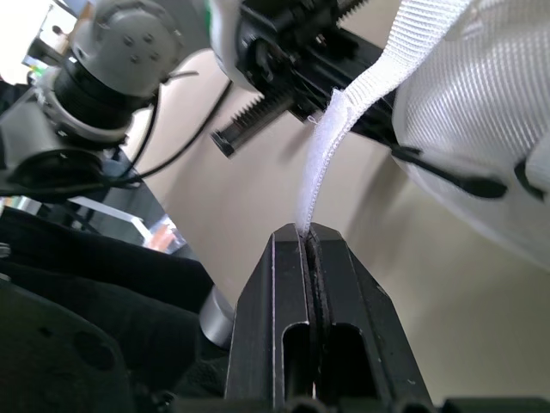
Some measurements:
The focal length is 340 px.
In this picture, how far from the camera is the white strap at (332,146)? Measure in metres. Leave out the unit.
0.086

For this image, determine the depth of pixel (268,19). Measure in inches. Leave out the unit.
5.1

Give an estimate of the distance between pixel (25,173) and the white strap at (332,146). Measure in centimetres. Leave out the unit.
24.4

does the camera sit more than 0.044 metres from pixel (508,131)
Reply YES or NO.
YES

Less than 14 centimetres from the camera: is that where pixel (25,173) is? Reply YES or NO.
NO

